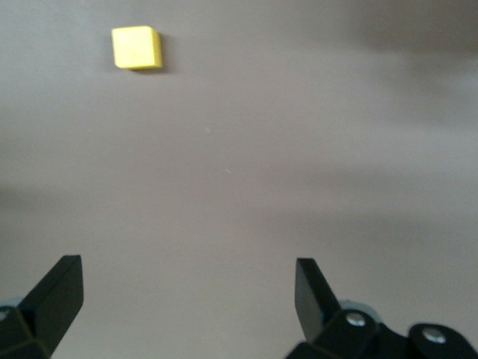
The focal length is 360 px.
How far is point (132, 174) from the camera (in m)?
0.539
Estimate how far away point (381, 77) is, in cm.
50.5
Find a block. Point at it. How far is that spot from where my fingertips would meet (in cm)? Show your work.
Where the fingertips would meet: pixel (192, 267), depth ≈ 16.4 cm
Block: pixel (135, 44), depth ≈ 46.0 cm
Ahead = object depth - fingertip depth = 46.0 - 16.4 = 29.6 cm
Right of the fingertips ≈ -9.2 cm
Down from the fingertips ≈ -17.4 cm
Distance = √(ahead² + right² + down²) = √(29.6² + (-9.2)² + (-17.4)²) = 35.5 cm
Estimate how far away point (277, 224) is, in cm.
54.1
